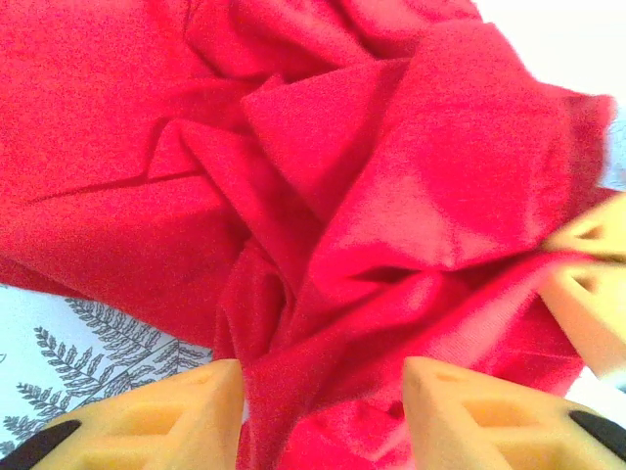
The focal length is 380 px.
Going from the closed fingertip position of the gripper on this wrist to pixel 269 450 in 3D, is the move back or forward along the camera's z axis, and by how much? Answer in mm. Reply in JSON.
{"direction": "forward", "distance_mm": 20}

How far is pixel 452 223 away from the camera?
0.106 meters

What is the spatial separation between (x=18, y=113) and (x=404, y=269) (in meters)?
0.162

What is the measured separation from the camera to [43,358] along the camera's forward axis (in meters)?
0.149

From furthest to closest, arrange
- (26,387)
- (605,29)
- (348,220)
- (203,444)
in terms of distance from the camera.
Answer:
(605,29)
(26,387)
(348,220)
(203,444)

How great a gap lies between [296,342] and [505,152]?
0.079 meters

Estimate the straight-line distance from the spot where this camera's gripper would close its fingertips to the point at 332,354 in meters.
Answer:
0.013

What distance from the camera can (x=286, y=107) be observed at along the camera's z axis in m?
0.119

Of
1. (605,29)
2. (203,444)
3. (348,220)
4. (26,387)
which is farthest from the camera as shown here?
(605,29)

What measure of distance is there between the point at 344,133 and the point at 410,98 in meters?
0.025

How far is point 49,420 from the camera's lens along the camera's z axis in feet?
0.475

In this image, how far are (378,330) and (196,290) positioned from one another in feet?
0.273

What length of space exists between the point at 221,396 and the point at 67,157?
13.1cm

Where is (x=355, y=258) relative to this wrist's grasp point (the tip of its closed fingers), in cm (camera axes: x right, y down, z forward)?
(0.9, -2.8, 1.0)

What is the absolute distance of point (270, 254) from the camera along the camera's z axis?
139mm

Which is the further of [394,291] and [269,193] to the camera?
[269,193]

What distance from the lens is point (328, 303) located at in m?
0.106

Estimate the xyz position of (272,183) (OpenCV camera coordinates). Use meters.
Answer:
(-0.017, -0.020, 0.146)

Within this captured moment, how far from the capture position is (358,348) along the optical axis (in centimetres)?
10.7

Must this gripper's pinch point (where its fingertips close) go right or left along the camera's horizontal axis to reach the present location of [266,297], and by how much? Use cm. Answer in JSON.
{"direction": "left", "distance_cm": 2.0}

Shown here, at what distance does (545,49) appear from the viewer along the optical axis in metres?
0.297

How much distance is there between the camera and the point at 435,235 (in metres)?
0.106

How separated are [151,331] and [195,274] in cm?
3.4

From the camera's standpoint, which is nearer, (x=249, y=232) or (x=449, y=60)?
(x=449, y=60)

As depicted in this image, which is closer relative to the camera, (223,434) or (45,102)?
(223,434)

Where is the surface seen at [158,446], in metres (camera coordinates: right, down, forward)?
(-0.024, 0.032, 0.058)

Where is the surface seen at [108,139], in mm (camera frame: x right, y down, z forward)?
(-89, -41, 161)
